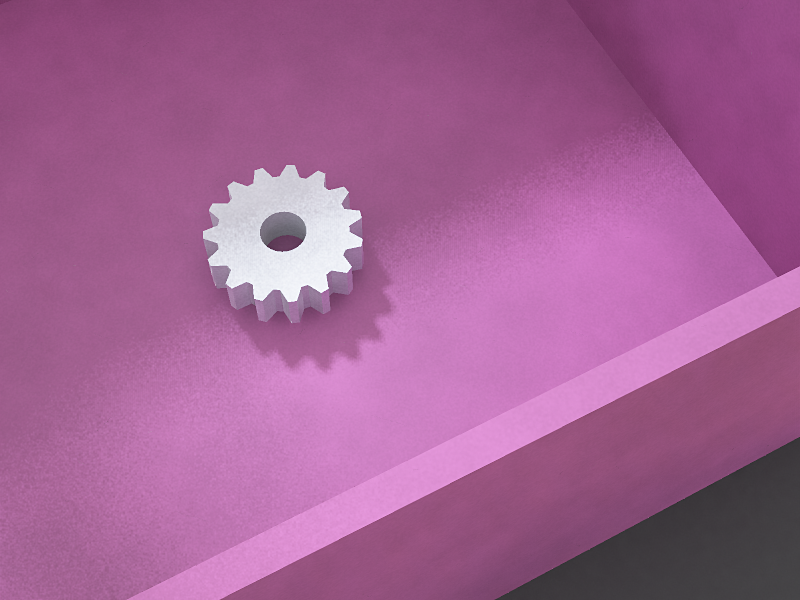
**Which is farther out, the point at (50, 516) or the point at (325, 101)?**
point at (325, 101)

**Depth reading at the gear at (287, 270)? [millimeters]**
344

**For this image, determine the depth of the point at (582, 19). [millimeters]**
405

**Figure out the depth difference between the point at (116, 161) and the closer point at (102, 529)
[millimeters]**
55

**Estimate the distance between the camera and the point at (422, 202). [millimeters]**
371

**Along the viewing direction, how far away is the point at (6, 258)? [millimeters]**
361

